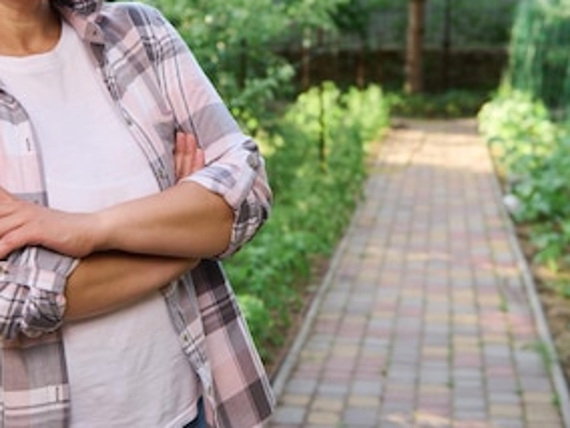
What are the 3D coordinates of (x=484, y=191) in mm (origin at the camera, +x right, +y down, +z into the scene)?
(1814, -206, 9722)

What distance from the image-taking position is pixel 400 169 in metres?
11.4

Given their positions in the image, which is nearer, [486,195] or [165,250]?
[165,250]

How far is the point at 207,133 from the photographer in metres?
1.73

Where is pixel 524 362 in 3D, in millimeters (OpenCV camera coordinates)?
(1094, 675, 4950)

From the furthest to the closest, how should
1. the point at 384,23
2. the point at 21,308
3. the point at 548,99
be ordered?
the point at 384,23 > the point at 548,99 > the point at 21,308

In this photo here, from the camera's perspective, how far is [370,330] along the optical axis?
550cm

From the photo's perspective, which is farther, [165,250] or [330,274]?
[330,274]

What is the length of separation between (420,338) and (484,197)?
4254 mm

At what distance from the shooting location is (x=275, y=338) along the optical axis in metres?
5.21

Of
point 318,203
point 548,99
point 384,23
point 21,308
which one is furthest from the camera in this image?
point 384,23

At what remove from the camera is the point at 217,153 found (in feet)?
5.62

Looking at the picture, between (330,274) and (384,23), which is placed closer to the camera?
(330,274)

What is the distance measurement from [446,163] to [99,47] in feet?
34.1

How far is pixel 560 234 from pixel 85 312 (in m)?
6.63

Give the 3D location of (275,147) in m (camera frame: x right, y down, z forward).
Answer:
(-0.06, -0.46, 7.38)

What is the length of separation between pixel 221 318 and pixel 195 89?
38 cm

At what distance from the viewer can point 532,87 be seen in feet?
42.5

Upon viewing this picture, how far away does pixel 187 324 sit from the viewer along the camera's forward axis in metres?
1.63

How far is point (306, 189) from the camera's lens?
7.95 meters

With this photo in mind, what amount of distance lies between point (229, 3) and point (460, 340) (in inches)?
81.7

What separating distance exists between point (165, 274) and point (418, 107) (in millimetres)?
17118

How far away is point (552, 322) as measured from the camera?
5.59 meters
